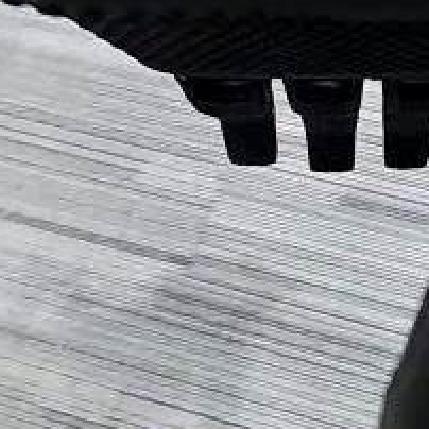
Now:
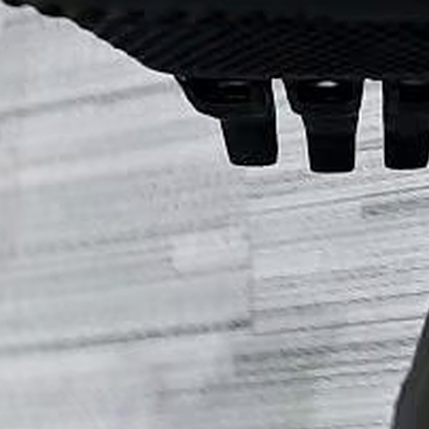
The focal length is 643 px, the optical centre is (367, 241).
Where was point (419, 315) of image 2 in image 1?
[355, 317]
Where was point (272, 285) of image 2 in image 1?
[226, 236]
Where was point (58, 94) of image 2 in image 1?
out of view
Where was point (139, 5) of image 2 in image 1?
on the gripper
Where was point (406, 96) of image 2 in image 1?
on the gripper
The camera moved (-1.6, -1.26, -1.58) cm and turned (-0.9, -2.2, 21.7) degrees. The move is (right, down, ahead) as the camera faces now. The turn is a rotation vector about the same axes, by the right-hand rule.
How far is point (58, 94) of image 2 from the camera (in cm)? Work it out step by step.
Match in image 1: out of view, so can't triangulate
Estimated depth: about 77.5 cm
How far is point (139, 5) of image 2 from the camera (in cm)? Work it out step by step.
Match in image 1: it moves with the camera, so can't triangulate
Estimated depth: about 6.2 cm
